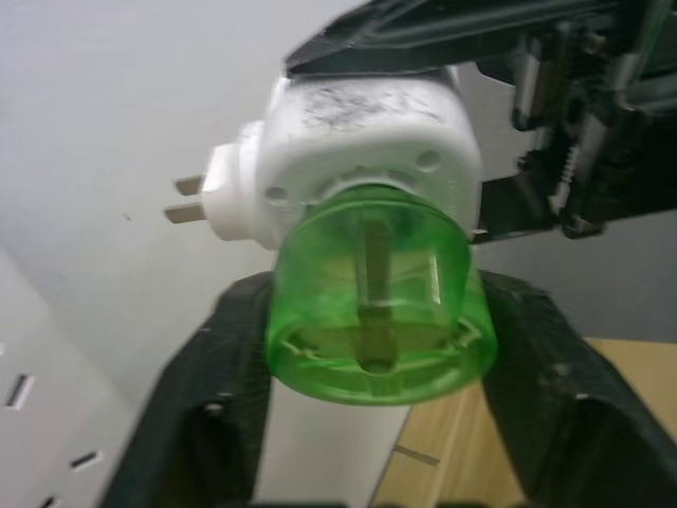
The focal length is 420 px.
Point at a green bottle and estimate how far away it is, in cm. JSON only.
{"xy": [382, 322], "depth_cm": 6.8}
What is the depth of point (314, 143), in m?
0.080
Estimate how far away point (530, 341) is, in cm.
6.8
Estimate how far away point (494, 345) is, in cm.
7.3
